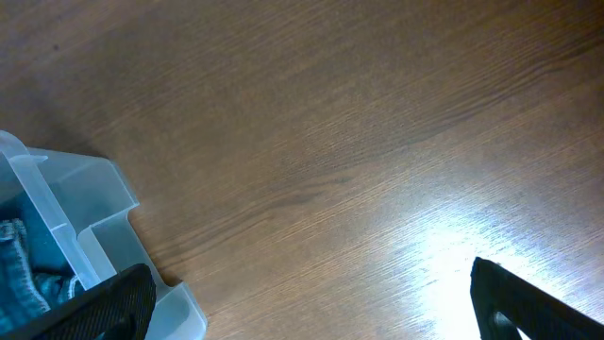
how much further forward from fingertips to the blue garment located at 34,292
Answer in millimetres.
183 millimetres.
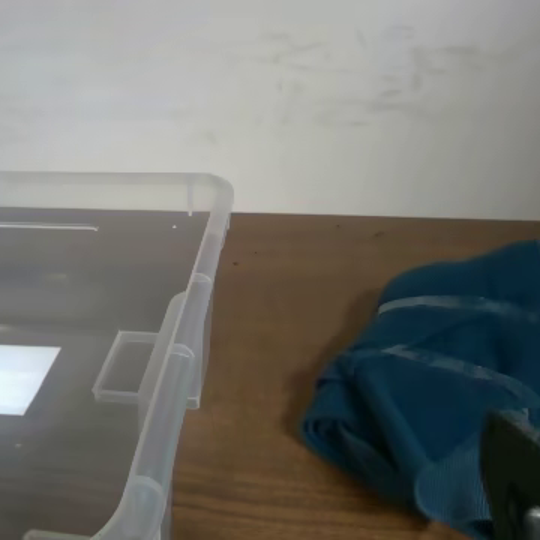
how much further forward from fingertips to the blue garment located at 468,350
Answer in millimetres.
175 millimetres.
